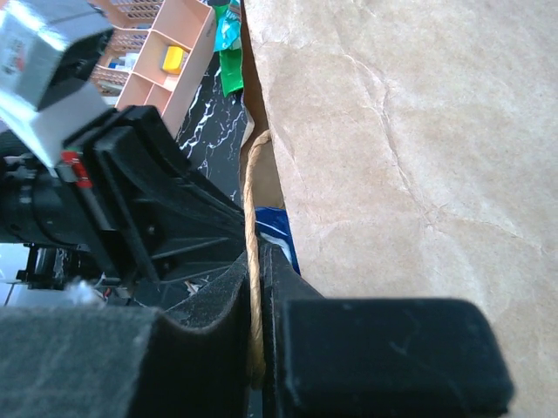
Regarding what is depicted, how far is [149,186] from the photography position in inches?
7.07

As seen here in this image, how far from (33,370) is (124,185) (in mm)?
163

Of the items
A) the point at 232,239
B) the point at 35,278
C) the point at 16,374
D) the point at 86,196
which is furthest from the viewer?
the point at 35,278

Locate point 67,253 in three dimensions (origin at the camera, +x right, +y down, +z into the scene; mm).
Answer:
(-332, 65, 533)

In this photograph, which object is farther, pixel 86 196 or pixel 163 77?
pixel 163 77

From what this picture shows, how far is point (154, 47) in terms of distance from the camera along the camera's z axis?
1.920 feet

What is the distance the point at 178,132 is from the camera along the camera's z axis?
0.609m

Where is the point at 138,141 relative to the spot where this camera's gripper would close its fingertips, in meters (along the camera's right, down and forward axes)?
(-0.067, -0.054, 0.032)

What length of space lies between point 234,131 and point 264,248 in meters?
0.436

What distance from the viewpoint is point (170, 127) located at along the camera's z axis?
59.5 cm

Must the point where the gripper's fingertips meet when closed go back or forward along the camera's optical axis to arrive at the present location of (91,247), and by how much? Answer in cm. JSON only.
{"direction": "forward", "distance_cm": 4.3}

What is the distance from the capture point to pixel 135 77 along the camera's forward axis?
22.42 inches

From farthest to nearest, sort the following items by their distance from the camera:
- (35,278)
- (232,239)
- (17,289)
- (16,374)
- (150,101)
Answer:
(17,289) → (150,101) → (35,278) → (232,239) → (16,374)

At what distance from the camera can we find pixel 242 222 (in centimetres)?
21.2

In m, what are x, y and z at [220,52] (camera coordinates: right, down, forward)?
(-0.101, -0.271, 0.579)

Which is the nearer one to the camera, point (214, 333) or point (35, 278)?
point (214, 333)

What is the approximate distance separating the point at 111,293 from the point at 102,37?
530 millimetres

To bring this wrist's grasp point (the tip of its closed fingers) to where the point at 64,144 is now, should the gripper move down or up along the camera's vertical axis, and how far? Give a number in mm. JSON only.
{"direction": "up", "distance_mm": 50}

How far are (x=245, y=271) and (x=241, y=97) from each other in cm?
49.2

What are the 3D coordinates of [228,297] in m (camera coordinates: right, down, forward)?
(-0.013, 0.021, 0.085)

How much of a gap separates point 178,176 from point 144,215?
30 mm

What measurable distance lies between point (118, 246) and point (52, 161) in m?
0.059

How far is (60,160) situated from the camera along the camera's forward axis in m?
0.166

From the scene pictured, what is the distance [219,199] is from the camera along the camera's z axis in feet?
0.698

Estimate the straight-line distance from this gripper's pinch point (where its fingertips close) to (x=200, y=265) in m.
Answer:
0.087

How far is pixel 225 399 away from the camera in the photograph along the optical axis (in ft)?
0.187

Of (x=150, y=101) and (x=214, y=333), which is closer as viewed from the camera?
(x=214, y=333)
